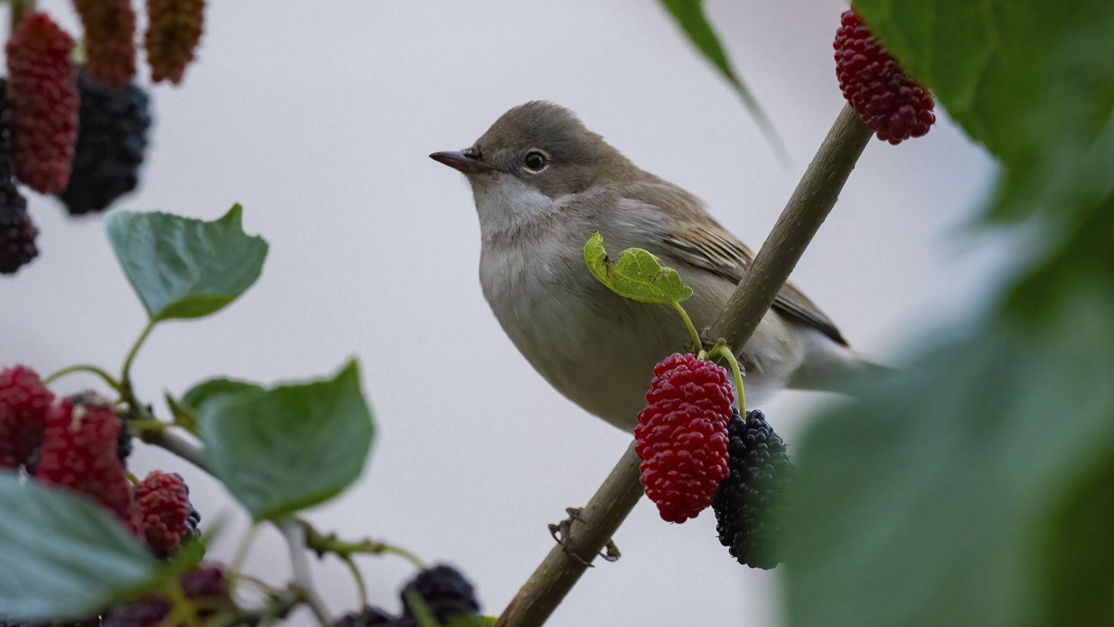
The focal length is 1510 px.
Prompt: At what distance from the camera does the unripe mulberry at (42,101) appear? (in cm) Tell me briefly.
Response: Looking through the camera, the unripe mulberry at (42,101) is about 27.4 centimetres away.

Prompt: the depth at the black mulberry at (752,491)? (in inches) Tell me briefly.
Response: From the lens, the black mulberry at (752,491) is about 11.7 inches away.

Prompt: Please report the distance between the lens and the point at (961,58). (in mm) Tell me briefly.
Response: The estimated depth of the point at (961,58) from the camera is 173 millimetres.

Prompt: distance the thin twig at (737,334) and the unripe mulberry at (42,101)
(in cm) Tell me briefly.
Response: The thin twig at (737,334) and the unripe mulberry at (42,101) are 15.2 centimetres apart.

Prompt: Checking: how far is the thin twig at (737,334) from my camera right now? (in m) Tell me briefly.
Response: In camera coordinates, the thin twig at (737,334) has a depth of 0.333 metres.

